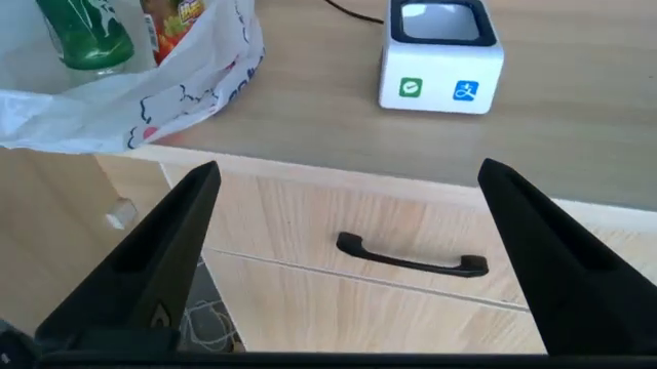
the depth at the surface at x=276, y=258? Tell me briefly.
Depth: 14.2 inches.
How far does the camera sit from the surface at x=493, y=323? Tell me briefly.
It's about 14.8 inches away.
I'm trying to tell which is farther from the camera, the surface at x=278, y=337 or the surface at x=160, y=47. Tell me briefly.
The surface at x=278, y=337 is further away.
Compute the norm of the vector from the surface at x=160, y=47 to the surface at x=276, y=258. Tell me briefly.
About 9.2 inches, straight-line.
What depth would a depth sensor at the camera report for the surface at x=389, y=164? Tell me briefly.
About 9.9 inches.
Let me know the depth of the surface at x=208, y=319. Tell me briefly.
It's 45.1 inches away.
